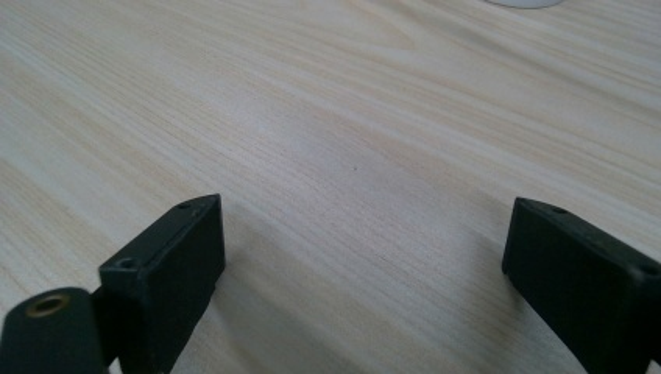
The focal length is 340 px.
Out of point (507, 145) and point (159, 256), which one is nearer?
point (159, 256)

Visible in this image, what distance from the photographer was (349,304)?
97 millimetres

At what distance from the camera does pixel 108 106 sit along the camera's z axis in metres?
0.132

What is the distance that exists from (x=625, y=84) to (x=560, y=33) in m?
0.036

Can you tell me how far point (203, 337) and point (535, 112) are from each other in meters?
0.139

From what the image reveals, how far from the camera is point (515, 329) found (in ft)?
0.307

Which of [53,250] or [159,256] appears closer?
[159,256]

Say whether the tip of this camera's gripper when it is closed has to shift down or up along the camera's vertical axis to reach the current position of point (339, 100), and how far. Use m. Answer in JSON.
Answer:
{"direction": "up", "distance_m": 0.040}

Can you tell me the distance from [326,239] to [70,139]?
0.102 metres

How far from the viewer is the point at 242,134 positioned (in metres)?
0.125

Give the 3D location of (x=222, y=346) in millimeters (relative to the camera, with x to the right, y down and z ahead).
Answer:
(-29, 44, 92)

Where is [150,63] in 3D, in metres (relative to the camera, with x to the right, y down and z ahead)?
(-0.076, -0.053, 0.143)

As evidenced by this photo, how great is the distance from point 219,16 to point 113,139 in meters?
0.076

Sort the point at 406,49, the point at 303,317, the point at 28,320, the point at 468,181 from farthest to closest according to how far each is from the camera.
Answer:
the point at 406,49
the point at 468,181
the point at 303,317
the point at 28,320

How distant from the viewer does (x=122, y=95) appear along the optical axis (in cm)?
13.4

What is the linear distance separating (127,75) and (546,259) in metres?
0.159

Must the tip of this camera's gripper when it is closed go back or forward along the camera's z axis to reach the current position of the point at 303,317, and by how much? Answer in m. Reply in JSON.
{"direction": "back", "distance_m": 0.017}

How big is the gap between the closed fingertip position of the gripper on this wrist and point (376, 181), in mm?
11

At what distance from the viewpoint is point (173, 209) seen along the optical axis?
7.7cm

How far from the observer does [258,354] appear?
0.091 meters

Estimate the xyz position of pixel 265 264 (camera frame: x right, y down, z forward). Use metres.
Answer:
(-0.019, 0.023, 0.102)

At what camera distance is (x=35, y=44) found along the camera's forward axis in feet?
0.488

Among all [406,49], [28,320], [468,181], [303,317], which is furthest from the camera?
[406,49]

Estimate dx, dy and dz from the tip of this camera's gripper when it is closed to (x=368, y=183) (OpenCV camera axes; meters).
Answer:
(0.004, -0.008, 0.003)

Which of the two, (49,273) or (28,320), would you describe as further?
(49,273)

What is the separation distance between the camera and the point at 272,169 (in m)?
0.118

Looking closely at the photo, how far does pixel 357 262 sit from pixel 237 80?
0.088 meters
